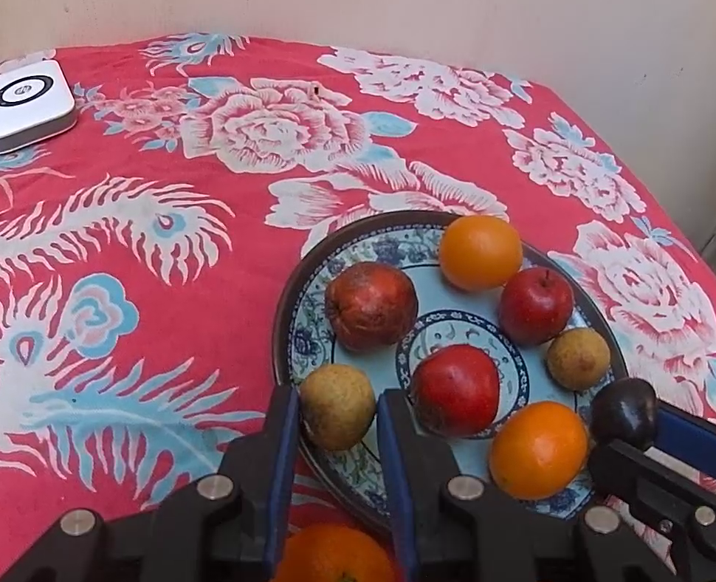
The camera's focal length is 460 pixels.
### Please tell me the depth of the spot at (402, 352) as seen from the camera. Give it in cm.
16.8 cm

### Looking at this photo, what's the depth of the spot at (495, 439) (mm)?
136 mm

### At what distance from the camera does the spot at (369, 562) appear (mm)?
99 mm

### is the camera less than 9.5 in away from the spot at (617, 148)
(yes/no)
no

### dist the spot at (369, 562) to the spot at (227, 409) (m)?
0.069 m

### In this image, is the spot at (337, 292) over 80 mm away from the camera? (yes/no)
yes

